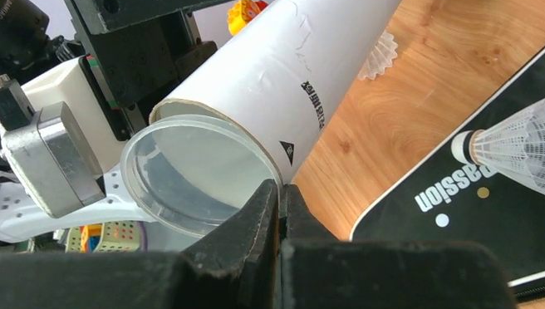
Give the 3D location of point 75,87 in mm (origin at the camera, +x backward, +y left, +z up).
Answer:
(-182, 98, 33)

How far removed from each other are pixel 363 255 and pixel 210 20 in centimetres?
67.7

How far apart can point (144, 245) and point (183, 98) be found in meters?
0.73

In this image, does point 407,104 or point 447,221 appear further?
point 407,104

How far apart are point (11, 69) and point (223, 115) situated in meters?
0.17

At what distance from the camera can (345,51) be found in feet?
0.58

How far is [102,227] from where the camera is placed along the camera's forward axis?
2.511 feet

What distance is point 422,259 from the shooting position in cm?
3.3

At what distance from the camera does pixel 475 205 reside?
26.6cm

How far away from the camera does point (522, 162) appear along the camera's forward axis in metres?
0.21

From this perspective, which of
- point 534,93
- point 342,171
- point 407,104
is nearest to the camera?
point 534,93

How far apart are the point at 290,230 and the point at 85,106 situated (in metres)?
0.14

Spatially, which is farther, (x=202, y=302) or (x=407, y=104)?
(x=407, y=104)

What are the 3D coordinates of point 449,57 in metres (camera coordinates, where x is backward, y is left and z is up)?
(-0.331, -0.171, 0.094)

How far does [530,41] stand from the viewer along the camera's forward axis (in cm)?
27.7

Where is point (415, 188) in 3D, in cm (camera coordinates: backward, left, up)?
(-30.6, -12.6, -3.0)

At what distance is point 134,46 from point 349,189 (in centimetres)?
26.7

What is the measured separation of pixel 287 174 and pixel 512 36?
0.27m

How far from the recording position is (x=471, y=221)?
265 millimetres

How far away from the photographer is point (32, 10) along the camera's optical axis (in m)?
0.22

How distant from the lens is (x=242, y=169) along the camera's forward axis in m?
0.15

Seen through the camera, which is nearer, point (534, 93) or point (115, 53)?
point (115, 53)

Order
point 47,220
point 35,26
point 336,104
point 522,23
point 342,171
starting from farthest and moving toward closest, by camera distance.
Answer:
point 47,220, point 342,171, point 522,23, point 35,26, point 336,104
